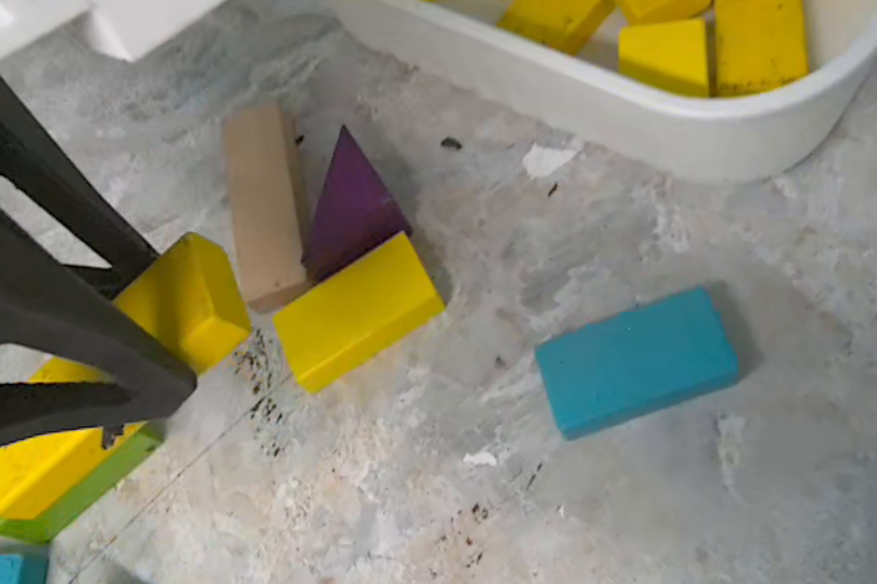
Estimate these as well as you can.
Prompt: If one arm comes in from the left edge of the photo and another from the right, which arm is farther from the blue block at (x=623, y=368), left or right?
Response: left

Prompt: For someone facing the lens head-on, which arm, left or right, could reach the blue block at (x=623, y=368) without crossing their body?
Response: left

